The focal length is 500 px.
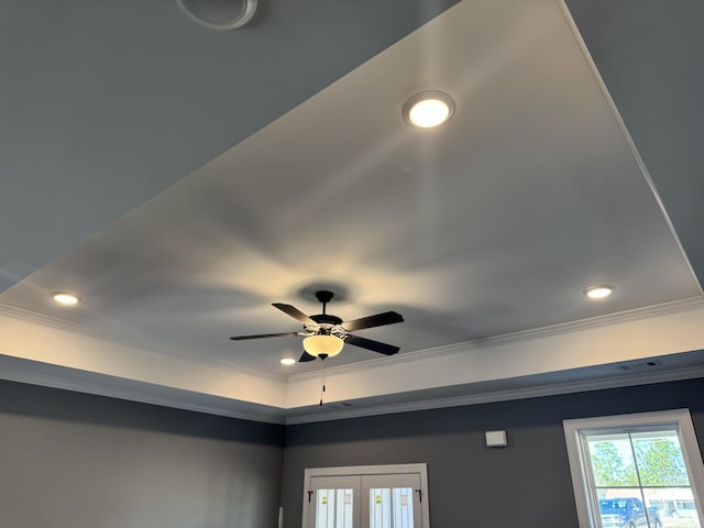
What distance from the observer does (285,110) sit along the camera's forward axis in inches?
55.7

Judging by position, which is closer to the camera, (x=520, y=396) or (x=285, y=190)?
(x=285, y=190)

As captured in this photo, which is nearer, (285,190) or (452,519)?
(285,190)

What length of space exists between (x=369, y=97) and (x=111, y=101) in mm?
815

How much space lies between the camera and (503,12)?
56.7 inches

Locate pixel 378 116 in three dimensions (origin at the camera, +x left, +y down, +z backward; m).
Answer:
(-0.10, -0.54, -1.82)

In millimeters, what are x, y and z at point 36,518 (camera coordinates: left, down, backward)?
(2511, 2029, -3973)

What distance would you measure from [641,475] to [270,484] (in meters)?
3.88

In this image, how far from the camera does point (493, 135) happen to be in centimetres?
191

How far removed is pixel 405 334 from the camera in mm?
4141

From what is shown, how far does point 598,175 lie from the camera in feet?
7.00

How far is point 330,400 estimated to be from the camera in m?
5.23

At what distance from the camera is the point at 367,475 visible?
209 inches

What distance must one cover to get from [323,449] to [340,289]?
319 cm

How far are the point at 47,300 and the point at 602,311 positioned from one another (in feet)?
13.0

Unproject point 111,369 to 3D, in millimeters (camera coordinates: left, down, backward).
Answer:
(1998, 873, -4145)

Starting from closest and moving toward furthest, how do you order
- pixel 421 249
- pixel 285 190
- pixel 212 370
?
pixel 285 190, pixel 421 249, pixel 212 370

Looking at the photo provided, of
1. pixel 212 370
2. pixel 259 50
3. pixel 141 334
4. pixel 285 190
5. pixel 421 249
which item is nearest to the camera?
pixel 259 50

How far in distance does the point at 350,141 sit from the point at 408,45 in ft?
1.58

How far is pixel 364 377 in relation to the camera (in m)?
5.04

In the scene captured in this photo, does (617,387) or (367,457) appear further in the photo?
(367,457)

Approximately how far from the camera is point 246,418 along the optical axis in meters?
5.88

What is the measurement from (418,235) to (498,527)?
3109 millimetres
